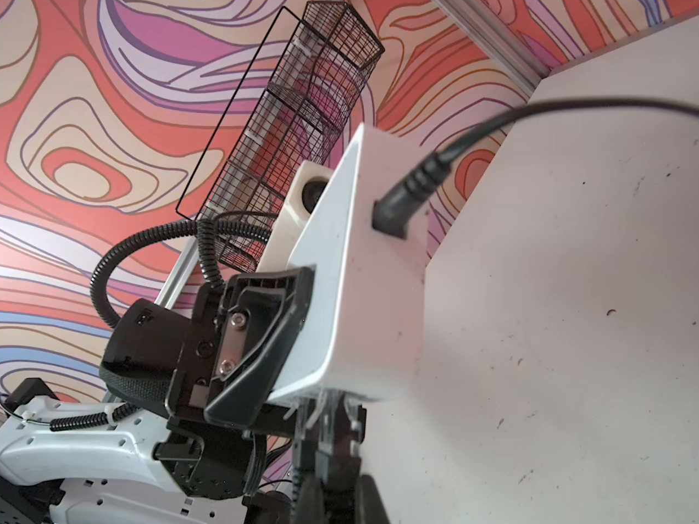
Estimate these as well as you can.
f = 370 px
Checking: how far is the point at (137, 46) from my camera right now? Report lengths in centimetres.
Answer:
Estimated at 59.4 centimetres.
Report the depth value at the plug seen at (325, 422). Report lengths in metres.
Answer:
I'd estimate 0.093 metres.
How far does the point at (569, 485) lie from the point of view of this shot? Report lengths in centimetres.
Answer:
Looks like 28.9 centimetres.
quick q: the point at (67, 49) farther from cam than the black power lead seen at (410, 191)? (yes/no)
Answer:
Yes
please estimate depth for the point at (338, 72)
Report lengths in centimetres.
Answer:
I'd estimate 63.0 centimetres.
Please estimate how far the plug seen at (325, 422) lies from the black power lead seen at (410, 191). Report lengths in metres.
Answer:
0.058 metres
